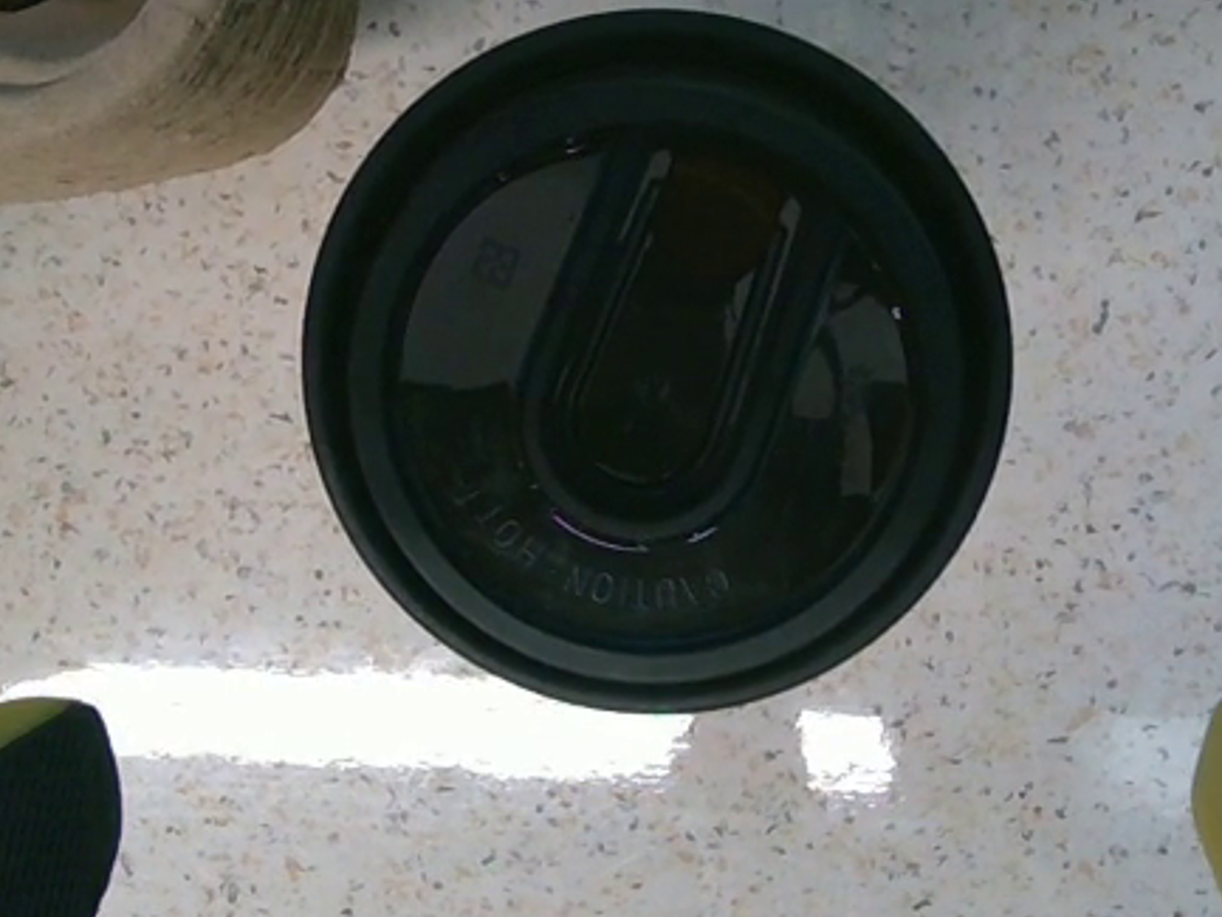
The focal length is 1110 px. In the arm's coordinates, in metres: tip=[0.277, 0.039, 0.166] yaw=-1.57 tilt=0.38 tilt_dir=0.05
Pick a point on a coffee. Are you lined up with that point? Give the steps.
Coffee: at (656, 359)
Where the gripper would land: (651, 603)
Offset right in the picture ≈ 0.001 m
Offset up in the picture ≈ 0.030 m
Picture right, in the arm's axes = (cos(yaw), sin(yaw)) = (cos(-1.57), sin(-1.57)) = (0.001, -1.000)
Picture up, in the arm's axes = (-sin(yaw), cos(yaw)) = (1.000, 0.001)
Move = offset right * picture right + offset up * picture up = 0.001 * (0.001, -1.000) + 0.030 * (1.000, 0.001) = (0.030, -0.001) m
Target = tip + move = (0.277, 0.039) + (0.030, -0.001) = (0.307, 0.038) m
Length of the move = sqrt(0.030^2 + (-0.001)^2) = 0.030 m
Lined up (within 0.02 m)? 0.030 >= 0.02, so no
